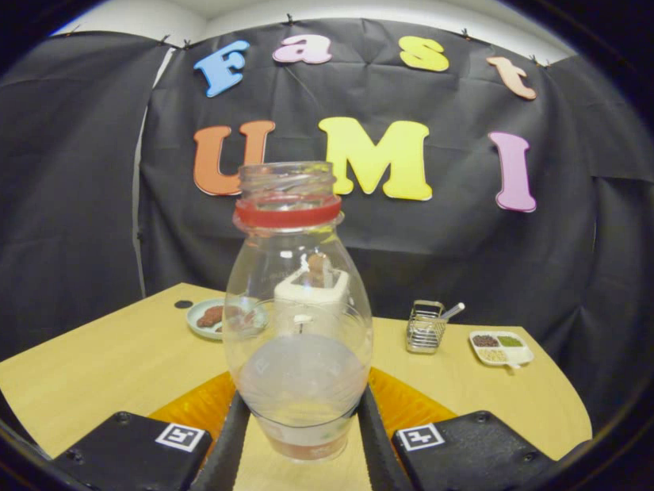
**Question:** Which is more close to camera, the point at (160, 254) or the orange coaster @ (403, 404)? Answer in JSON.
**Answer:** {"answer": "orange coaster @ (403, 404)"}

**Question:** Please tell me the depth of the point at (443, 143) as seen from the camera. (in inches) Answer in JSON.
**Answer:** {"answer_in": 27.1}

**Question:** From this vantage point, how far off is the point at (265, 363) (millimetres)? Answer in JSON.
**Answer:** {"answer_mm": 83}

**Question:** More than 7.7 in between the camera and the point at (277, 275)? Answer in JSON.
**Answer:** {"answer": false}

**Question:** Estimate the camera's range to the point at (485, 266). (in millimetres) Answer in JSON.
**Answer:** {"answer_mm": 678}

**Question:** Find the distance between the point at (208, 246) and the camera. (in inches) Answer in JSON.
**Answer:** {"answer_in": 33.2}

